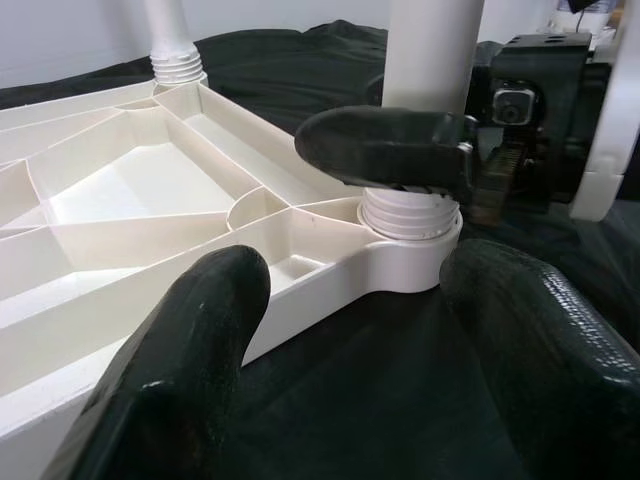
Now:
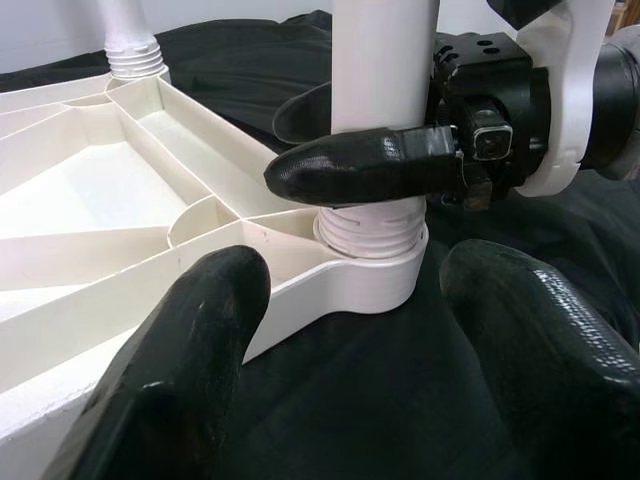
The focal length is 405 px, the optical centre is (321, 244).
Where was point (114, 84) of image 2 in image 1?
[159, 90]
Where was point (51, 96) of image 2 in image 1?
[103, 101]
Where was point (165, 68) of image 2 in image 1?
[204, 75]
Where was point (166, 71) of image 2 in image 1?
[205, 77]
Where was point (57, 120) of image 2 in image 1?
[111, 122]
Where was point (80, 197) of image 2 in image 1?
[134, 192]
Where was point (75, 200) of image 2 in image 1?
[129, 194]
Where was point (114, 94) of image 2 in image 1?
[160, 99]
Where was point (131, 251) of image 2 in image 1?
[191, 235]
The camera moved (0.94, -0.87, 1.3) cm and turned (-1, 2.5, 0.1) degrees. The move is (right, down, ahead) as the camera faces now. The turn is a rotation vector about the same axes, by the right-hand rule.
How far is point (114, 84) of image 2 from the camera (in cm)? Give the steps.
Same point in image 1: (159, 90)
Lens distortion: small
Corrected for the turn = (159, 90) rotated by (1, -2.5, -0.1) degrees = (137, 79)
Parallax in x = 137 - 114 = 23 px
Pixels from centre = 137 - 321 = -184 px
Depth = (focal length * move right - pixels from centre * move ahead) / parallax = (405 * 0.94 - (-184) * 1.3) / 23 = (380.7 - (-239.2)) / 23 = 619.9 / 23 = 27.0 cm
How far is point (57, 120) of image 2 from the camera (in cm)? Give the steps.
Same point in image 1: (111, 122)
Lens distortion: small
Corrected for the turn = (111, 122) rotated by (1, -2.5, -0.1) degrees = (87, 112)
Parallax in x = 87 - 57 = 30 px
Pixels from centre = 87 - 321 = -234 px
Depth = (focal length * move right - pixels from centre * move ahead) / parallax = (405 * 0.94 - (-234) * 1.3) / 30 = (380.7 - (-304.2)) / 30 = 684.9 / 30 = 22.8 cm
